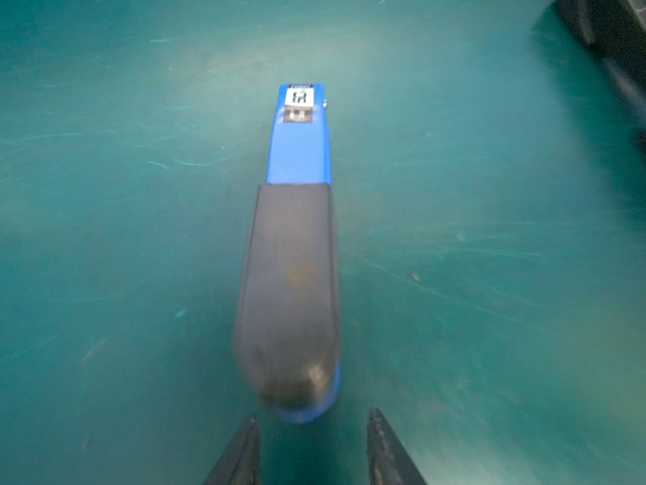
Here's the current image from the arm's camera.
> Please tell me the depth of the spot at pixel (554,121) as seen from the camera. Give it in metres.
0.183 metres
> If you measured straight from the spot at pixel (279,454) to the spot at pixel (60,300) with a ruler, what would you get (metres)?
0.130 metres
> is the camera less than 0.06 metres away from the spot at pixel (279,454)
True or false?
false
